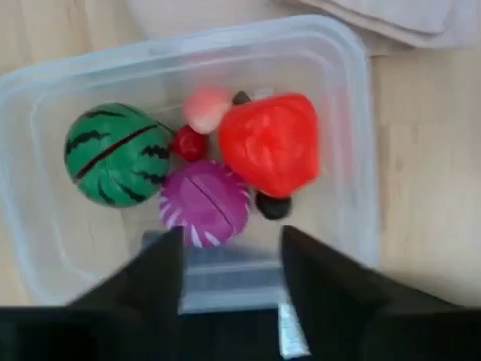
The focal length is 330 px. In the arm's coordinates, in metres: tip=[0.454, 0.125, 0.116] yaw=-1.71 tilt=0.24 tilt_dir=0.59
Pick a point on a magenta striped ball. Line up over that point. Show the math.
Magenta striped ball: at (206, 204)
Going straight down, the gripper lands at: (247, 195)
Error right in the picture ~ -0.022 m
Error up in the picture ~ -0.004 m
Picture right, in the arm's axes = (cos(yaw), sin(yaw)) = (cos(-1.71), sin(-1.71)) = (-0.139, -0.990)
Picture up, in the arm's axes = (-sin(yaw), cos(yaw)) = (0.990, -0.139)
Move = error right * picture right + error up * picture up = -0.022 * (-0.139, -0.990) + (-0.004) * (0.990, -0.139) = (-0.001, 0.022) m
New position = tip + move = (0.454, 0.125) + (-0.001, 0.022) = (0.453, 0.147) m
Distance to move = sqrt((-0.001)**2 + 0.022**2) = 0.022 m
Lined up before moving (within 0.02 m)? 0.022 >= 0.02, so no
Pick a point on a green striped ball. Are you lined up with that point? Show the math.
Green striped ball: at (117, 153)
Going straight down, the gripper lands at: (247, 195)
Error right in the picture ~ -0.065 m
Error up in the picture ~ 0.023 m
Picture right, in the arm's axes = (cos(yaw), sin(yaw)) = (cos(-1.71), sin(-1.71)) = (-0.139, -0.990)
Picture up, in the arm's axes = (-sin(yaw), cos(yaw)) = (0.990, -0.139)
Move = error right * picture right + error up * picture up = -0.065 * (-0.139, -0.990) + 0.023 * (0.990, -0.139) = (0.032, 0.061) m
New position = tip + move = (0.454, 0.125) + (0.032, 0.061) = (0.486, 0.186) m
Distance to move = sqrt(0.032**2 + 0.061**2) = 0.069 m
Lined up (within 0.02 m)? 0.069 >= 0.02, so no
